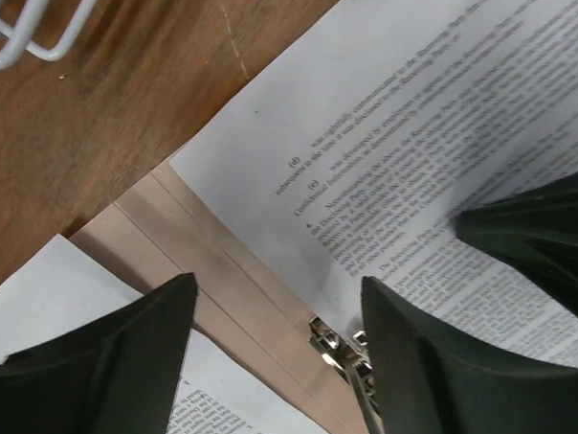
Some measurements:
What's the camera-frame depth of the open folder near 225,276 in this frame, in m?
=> 0.174m
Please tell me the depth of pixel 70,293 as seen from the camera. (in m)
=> 0.170m
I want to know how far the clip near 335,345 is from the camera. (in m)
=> 0.192m
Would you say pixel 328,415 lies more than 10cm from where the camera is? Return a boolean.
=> true
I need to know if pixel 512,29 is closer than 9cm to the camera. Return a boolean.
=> false
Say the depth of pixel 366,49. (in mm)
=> 147mm
